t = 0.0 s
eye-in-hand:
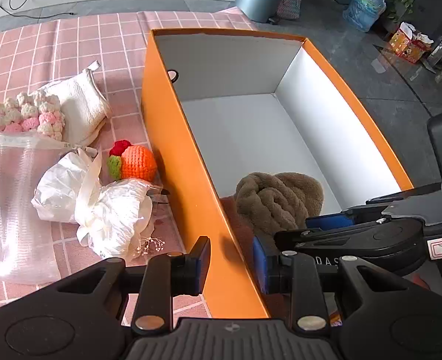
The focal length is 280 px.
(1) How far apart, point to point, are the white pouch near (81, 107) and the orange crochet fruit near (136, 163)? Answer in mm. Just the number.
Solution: 107
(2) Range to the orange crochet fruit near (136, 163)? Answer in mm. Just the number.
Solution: 254
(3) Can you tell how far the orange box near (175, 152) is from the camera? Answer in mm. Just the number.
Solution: 224
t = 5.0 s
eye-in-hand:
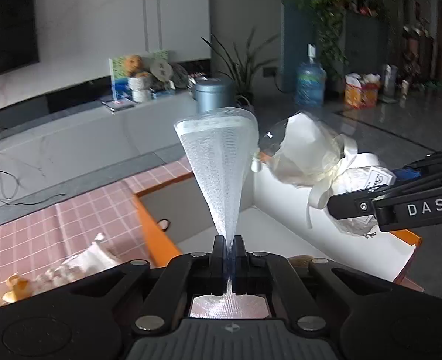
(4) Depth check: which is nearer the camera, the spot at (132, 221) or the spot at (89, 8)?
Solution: spot at (132, 221)
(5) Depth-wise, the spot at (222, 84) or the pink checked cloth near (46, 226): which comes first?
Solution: pink checked cloth near (46, 226)
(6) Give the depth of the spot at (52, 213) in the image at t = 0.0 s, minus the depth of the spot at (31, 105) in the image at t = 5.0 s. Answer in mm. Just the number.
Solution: -1154
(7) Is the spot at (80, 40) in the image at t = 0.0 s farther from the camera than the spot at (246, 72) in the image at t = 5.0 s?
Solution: Nope.
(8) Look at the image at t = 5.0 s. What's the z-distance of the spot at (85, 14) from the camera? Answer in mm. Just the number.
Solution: 1316
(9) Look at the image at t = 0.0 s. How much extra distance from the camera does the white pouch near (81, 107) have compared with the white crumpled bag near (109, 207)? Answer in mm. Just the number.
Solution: 72
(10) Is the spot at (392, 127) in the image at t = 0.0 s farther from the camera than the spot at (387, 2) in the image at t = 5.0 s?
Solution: Nope.
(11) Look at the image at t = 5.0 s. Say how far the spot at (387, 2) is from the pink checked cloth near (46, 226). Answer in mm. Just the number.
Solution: 4165
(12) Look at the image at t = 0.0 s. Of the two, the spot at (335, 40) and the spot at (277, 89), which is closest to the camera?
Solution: spot at (277, 89)
